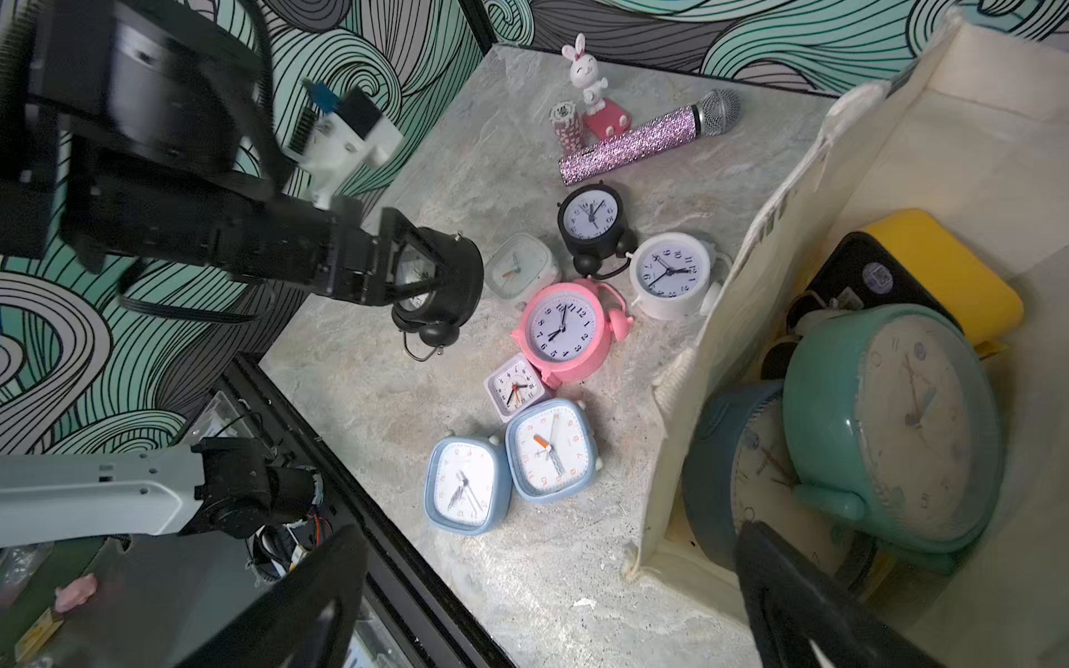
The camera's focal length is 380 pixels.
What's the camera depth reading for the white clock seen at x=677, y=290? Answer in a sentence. The depth is 41.5 cm.
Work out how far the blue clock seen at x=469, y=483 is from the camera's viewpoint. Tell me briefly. About 41.2 cm from the camera.
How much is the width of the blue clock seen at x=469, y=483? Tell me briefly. 9.9 cm wide.
